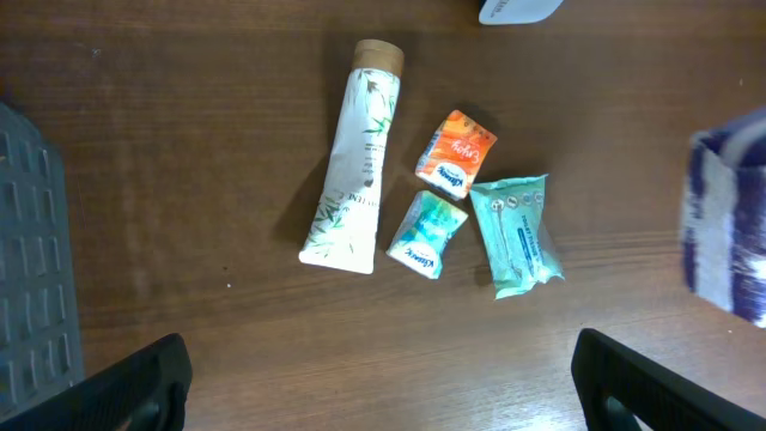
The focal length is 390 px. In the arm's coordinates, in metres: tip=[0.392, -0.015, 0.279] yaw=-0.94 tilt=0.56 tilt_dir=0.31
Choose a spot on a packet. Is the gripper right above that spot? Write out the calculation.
Packet: at (509, 199)
Spot straight below the gripper: (324, 272)
Offset right in the picture ≈ 0.179 m
Offset up in the picture ≈ 0.074 m
Picture right, in the arm's axes = (cos(yaw), sin(yaw)) = (cos(-0.94), sin(-0.94)) = (0.590, -0.808)
Picture up, in the arm's axes = (-sin(yaw), cos(yaw)) = (0.808, 0.590)
Move = offset right × picture right + offset up × picture up = 0.179 × (0.590, -0.808) + 0.074 × (0.808, 0.590) = (0.165, -0.101) m
New position = tip + move = (0.392, -0.015) + (0.165, -0.101) = (0.557, -0.116) m
Length of the move = √(0.165² + (-0.101)²) = 0.193 m
Lined up (within 0.02 m)? 0.193 ≥ 0.02, so no
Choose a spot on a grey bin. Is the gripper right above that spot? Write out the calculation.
Grey bin: at (41, 352)
Spot straight below the gripper: (324, 272)
Offset right in the picture ≈ -0.195 m
Offset up in the picture ≈ -0.050 m
Picture right, in the arm's axes = (cos(yaw), sin(yaw)) = (cos(-0.94), sin(-0.94)) = (0.590, -0.808)
Picture up, in the arm's axes = (-sin(yaw), cos(yaw)) = (0.808, 0.590)
Move = offset right × picture right + offset up × picture up = -0.195 × (0.590, -0.808) + (-0.050) × (0.808, 0.590) = (-0.155, 0.128) m
New position = tip + move = (0.392, -0.015) + (-0.155, 0.128) = (0.237, 0.113) m
Length of the move = √((-0.155)² + 0.128²) = 0.201 m
Lined up (within 0.02 m)? 0.201 ≥ 0.02, so no
